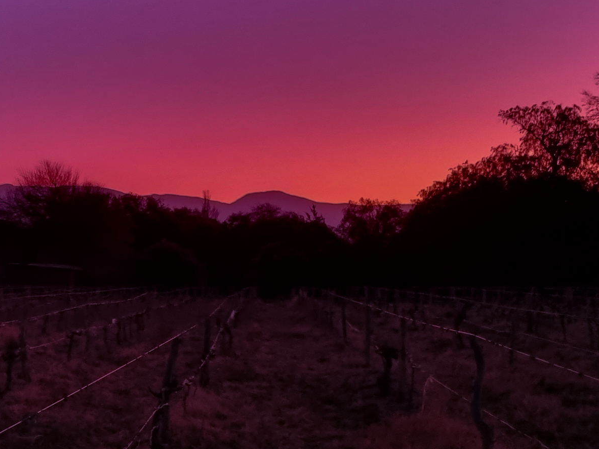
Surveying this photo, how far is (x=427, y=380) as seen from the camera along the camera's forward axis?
33.2ft

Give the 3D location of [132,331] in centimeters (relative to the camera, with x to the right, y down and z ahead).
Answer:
(-454, 290, 1890)

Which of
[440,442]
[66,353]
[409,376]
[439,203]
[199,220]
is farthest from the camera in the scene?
[199,220]

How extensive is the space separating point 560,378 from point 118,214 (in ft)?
150

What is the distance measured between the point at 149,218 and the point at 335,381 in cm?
4949

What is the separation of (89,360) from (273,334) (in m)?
8.77

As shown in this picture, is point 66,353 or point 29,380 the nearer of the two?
point 29,380

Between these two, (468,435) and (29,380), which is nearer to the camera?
(468,435)

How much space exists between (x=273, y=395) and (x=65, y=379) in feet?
11.3

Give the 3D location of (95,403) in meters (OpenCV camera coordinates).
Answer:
(-2.84, 2.50, 9.67)

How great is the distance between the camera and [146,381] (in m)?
11.7

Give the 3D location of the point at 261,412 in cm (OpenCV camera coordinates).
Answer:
(-55, 268, 997)

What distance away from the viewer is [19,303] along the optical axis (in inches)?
965

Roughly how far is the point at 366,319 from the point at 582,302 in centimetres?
1605

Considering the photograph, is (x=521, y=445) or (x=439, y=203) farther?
(x=439, y=203)

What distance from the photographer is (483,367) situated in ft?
24.8

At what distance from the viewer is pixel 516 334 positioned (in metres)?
16.7

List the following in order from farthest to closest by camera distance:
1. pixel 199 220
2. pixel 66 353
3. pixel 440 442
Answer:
pixel 199 220, pixel 66 353, pixel 440 442

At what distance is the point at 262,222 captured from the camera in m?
60.0

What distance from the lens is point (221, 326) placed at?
728 inches

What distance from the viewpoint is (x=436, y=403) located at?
1015cm

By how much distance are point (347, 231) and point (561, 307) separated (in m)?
37.9

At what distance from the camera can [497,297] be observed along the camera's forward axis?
93.8 ft
